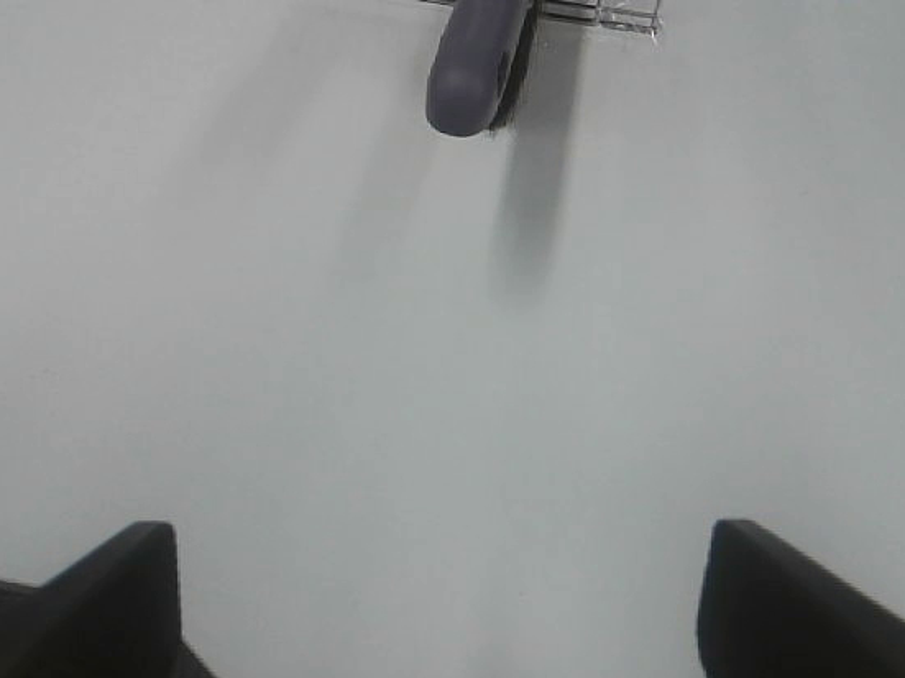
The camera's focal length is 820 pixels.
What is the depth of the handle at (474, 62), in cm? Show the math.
Physical size ≈ 2.9 cm
Edges: (439, 51), (507, 73)
Apparent size = √((507 − 439)² + (73 − 51)²) = 71 px
Distance = focal length × physical size ÷ apparent size = 820 × 2.9 ÷ 71 = 33.5 cm
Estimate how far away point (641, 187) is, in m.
0.453
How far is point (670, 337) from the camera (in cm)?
40.1
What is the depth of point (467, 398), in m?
0.376
